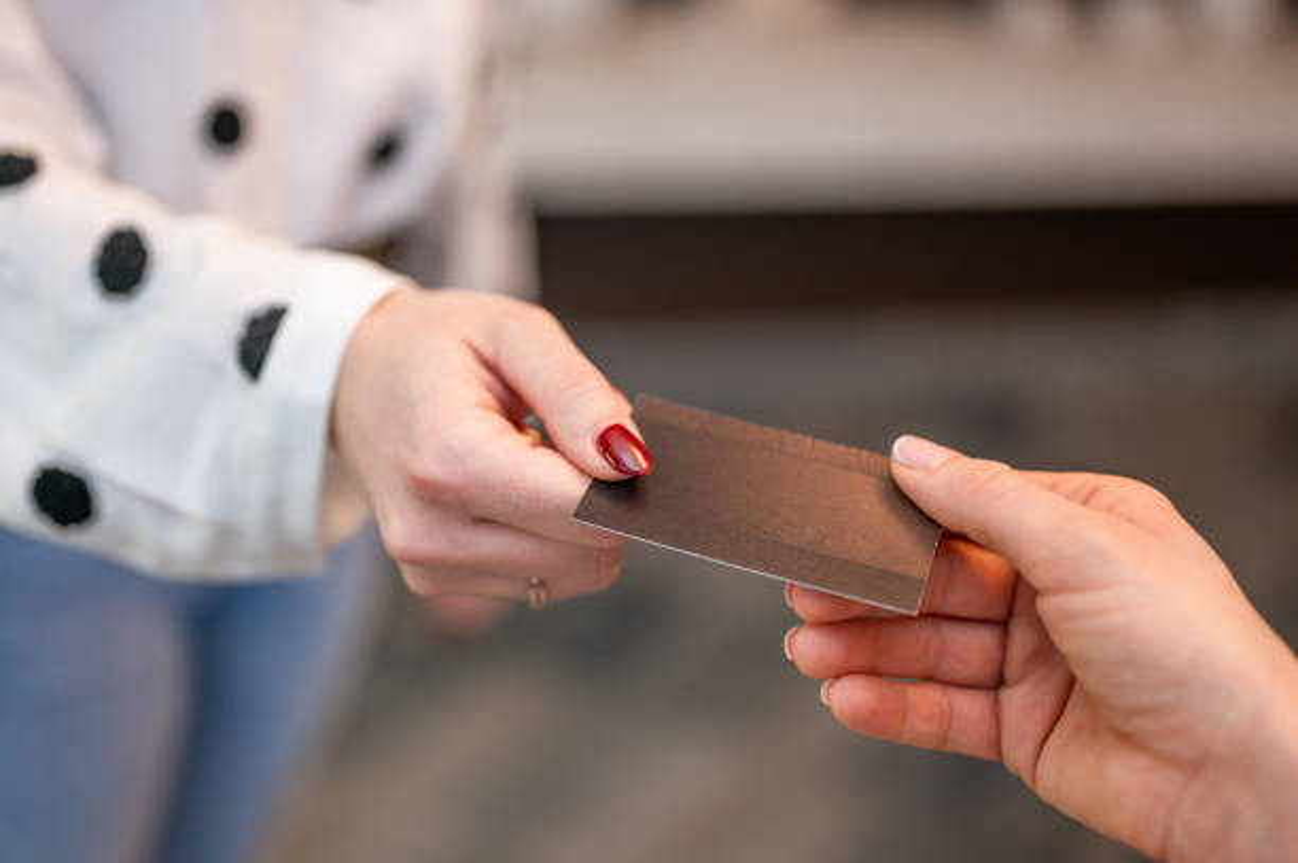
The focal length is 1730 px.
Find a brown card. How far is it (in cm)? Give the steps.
Location: (768, 507)
Opposite edges: (594, 482), (930, 554)
Span in pixels = √((930 − 594)² + (554 − 482)²) = 344 px
Actual span ≈ 8.0 cm
Distance from the camera = focal length × actual span / span in pixels = 1730 × 8.0 / 344 = 40.2 cm
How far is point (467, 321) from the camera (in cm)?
41.3
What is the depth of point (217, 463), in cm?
41.8
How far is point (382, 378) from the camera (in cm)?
40.3
